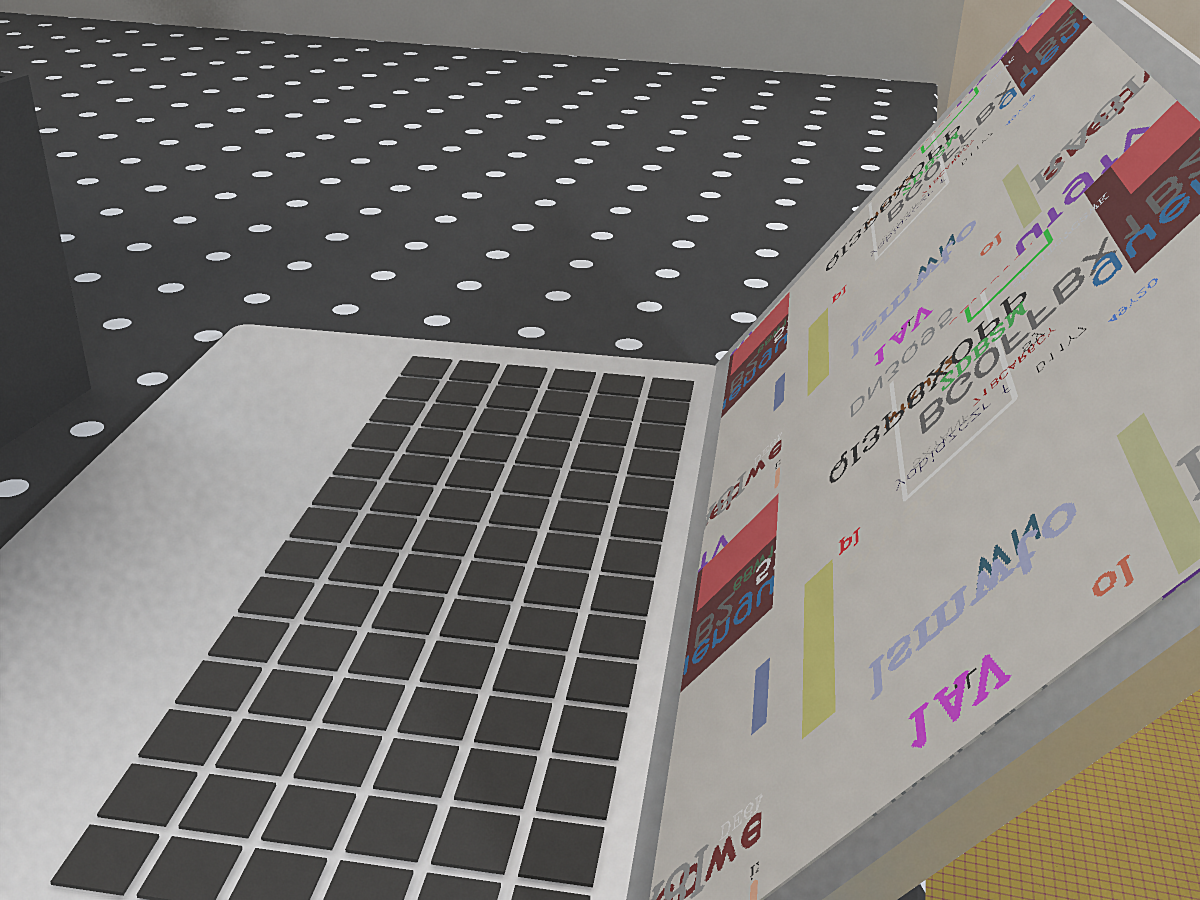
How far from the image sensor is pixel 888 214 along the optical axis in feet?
1.323

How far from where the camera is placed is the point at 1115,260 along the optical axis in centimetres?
24.3

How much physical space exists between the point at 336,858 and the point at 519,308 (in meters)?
0.333

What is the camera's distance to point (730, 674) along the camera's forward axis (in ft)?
0.916

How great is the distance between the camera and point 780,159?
780 mm

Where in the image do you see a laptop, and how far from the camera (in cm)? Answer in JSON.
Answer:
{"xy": [655, 558], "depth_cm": 36.2}

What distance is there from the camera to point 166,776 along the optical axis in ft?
0.920

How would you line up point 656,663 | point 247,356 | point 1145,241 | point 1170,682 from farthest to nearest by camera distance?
point 247,356 → point 656,663 → point 1145,241 → point 1170,682

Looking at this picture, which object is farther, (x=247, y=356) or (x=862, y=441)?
(x=247, y=356)

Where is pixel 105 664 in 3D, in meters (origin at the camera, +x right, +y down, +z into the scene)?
(-0.128, 0.055, 0.316)

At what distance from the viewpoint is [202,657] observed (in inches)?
12.56

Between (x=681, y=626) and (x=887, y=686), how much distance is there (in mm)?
117

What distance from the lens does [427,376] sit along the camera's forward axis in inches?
18.33

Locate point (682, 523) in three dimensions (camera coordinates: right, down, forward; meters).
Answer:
(0.026, 0.023, 0.381)

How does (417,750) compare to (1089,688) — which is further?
(417,750)

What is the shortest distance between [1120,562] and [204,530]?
0.274 meters

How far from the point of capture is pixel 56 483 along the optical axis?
1.363 feet

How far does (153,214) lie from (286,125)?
19.0 cm
